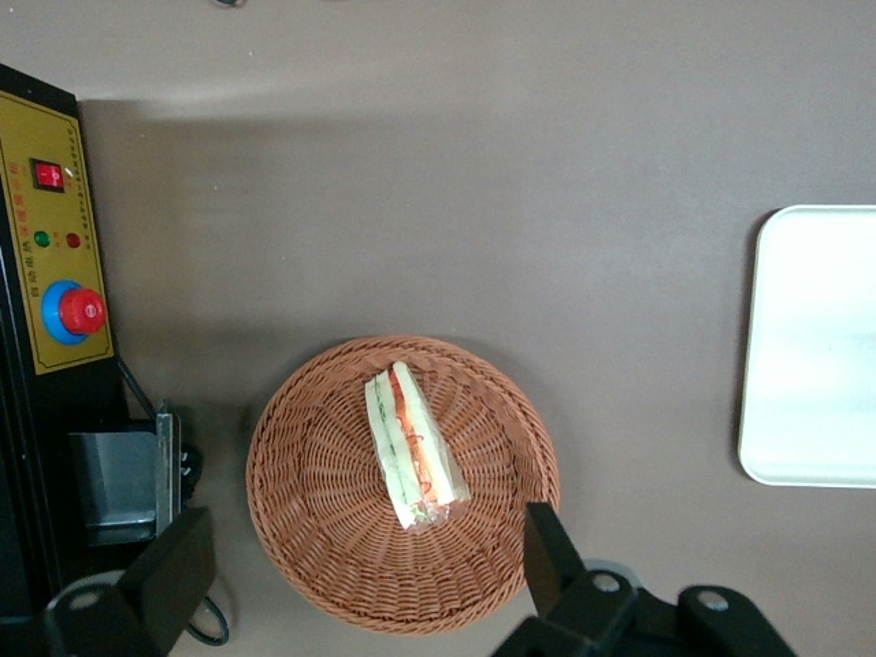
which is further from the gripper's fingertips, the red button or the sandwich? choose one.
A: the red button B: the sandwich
A: the red button
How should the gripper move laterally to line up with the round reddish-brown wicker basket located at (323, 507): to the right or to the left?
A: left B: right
A: left
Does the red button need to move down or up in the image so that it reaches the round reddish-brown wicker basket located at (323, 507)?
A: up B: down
B: down
